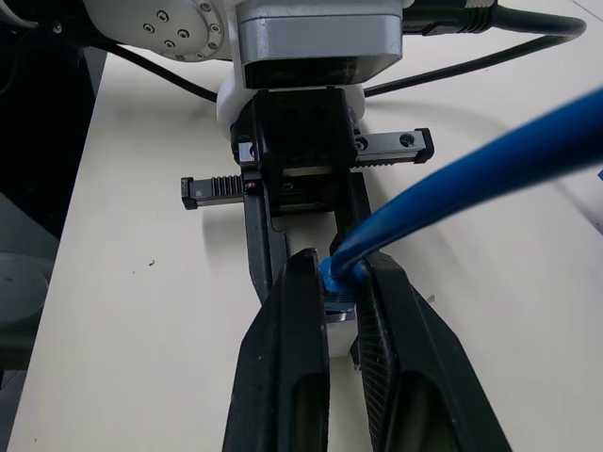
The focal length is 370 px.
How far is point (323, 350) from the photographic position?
62 mm

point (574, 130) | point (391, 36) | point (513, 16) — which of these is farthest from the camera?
point (513, 16)

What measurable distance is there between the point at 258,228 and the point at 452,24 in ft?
0.306

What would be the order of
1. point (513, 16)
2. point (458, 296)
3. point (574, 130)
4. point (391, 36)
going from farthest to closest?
point (458, 296)
point (513, 16)
point (391, 36)
point (574, 130)

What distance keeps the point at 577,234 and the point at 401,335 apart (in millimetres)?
177

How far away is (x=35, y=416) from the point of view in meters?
0.144

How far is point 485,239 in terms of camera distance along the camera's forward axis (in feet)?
0.609

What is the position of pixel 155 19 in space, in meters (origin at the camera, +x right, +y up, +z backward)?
(-0.067, 0.098, -0.175)

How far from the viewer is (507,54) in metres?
0.209

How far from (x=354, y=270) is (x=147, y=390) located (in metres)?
0.112

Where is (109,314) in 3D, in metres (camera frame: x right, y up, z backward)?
(-0.083, -0.039, -0.164)

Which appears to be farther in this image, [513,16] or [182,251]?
[182,251]

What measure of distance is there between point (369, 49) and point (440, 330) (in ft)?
0.218

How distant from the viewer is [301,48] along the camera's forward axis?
8.8 centimetres

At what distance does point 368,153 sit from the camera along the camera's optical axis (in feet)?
0.474

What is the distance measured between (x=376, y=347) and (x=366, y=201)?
82 millimetres

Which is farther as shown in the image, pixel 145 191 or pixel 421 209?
pixel 145 191

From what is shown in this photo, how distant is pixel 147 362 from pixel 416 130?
14.7 centimetres

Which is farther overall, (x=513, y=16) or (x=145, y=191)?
(x=145, y=191)

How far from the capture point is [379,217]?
0.060 meters

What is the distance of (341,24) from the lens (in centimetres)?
8.8

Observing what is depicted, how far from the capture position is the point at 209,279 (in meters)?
0.170

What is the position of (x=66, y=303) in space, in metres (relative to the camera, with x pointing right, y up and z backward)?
(-0.105, -0.036, -0.168)
